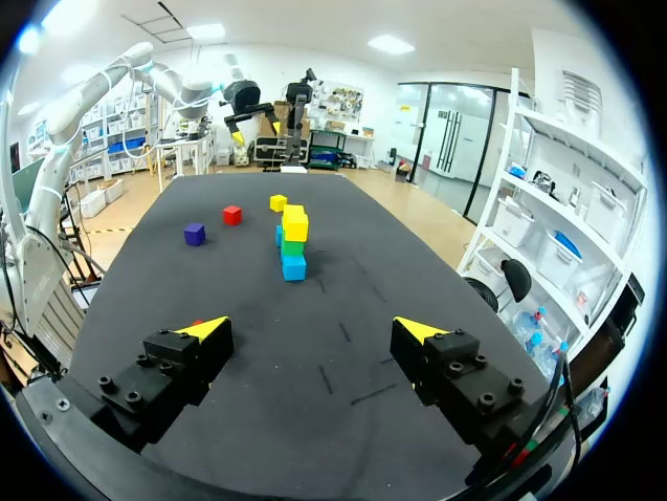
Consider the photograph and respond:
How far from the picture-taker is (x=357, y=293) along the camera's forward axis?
1.072 ft

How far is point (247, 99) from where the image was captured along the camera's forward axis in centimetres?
43.1

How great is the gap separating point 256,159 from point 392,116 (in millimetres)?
3167

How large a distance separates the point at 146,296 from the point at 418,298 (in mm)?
423

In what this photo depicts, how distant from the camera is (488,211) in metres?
1.207

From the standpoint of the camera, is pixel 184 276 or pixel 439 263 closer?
pixel 184 276

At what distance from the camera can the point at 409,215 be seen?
107.96 inches

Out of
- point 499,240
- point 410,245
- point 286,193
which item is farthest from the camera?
point 499,240

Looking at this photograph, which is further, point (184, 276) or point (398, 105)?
point (398, 105)

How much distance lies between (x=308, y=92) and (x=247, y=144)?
81.91 inches

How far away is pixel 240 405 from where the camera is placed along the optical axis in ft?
0.534

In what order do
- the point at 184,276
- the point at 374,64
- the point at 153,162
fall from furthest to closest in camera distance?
the point at 374,64 > the point at 153,162 > the point at 184,276

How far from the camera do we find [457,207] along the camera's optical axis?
3339 mm

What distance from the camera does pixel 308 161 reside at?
152.01 inches

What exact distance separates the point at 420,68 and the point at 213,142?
14.624ft

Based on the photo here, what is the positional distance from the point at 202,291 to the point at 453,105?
4382 millimetres

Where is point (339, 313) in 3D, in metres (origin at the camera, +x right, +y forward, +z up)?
(0.009, 0.290, -0.085)

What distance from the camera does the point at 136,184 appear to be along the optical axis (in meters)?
2.542

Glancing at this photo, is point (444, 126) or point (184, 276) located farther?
point (444, 126)

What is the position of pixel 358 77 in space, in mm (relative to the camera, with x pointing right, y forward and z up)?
(588, 3567, 3605)

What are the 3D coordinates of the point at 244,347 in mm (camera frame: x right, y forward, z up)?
(-99, 220, -111)

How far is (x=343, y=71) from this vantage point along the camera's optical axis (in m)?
3.429

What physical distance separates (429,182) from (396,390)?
4.345m
